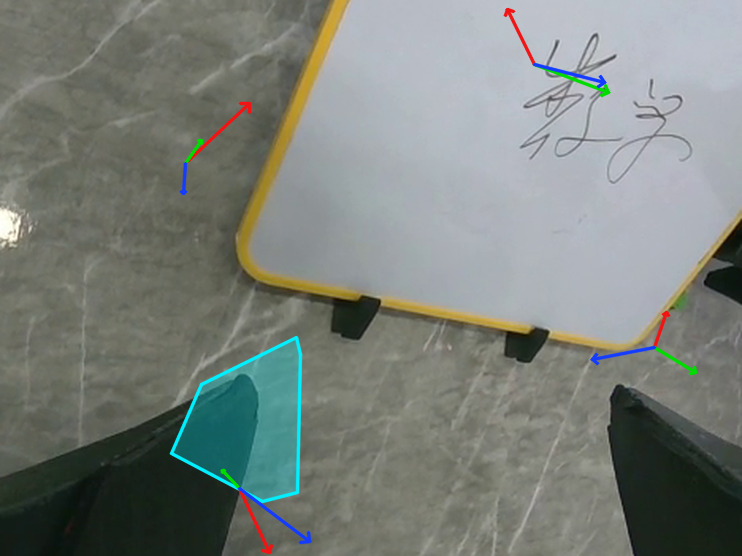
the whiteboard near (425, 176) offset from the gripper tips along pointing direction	193 mm
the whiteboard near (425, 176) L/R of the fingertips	Left
